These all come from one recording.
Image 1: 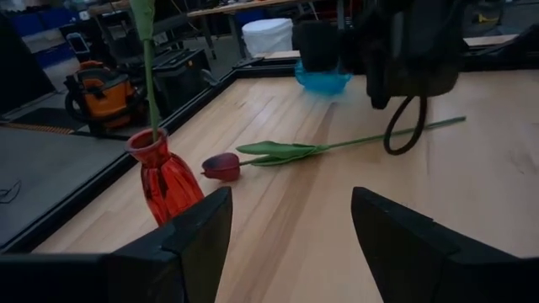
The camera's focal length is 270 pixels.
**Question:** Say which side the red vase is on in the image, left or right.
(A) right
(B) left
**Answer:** B

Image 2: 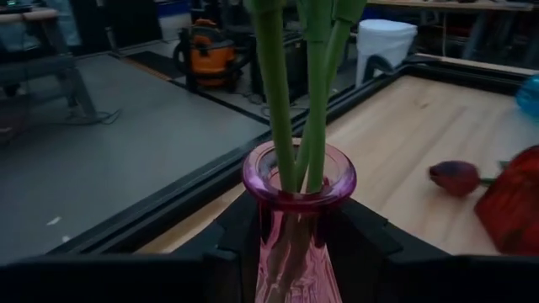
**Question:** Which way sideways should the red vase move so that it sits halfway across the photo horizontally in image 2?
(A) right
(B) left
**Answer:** B

